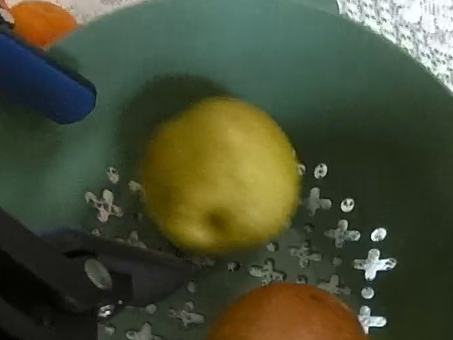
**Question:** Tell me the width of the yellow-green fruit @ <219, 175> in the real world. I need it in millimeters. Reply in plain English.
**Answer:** The yellow-green fruit @ <219, 175> is approximately 57 millimeters in width.

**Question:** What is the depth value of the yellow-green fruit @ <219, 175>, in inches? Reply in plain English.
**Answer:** The distance between the lens and the yellow-green fruit @ <219, 175> is 6.8 inches.

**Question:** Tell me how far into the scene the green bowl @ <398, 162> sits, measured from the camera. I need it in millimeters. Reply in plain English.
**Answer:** The depth of the green bowl @ <398, 162> is 206 millimeters.

